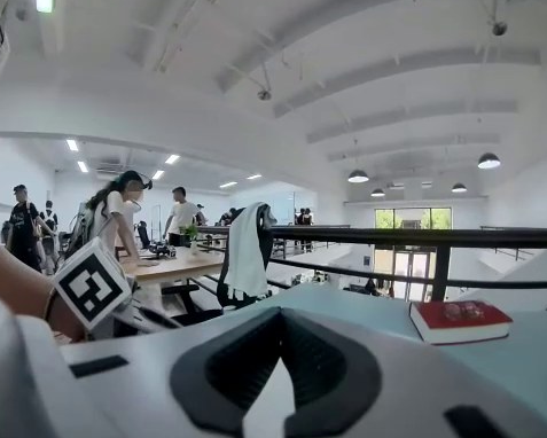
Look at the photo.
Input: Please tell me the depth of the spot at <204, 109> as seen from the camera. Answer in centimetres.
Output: 268.7 centimetres
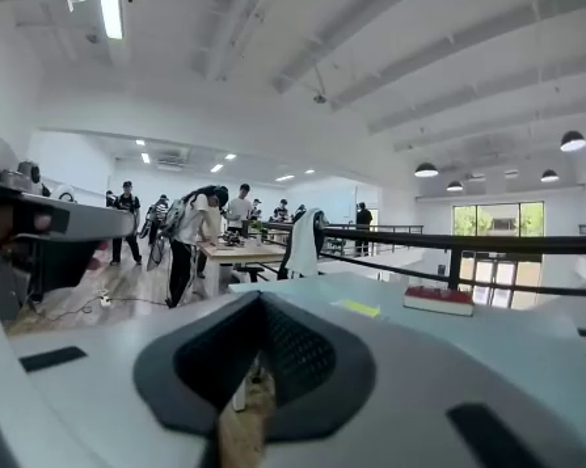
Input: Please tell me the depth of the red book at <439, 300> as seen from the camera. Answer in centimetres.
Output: 67.9 centimetres
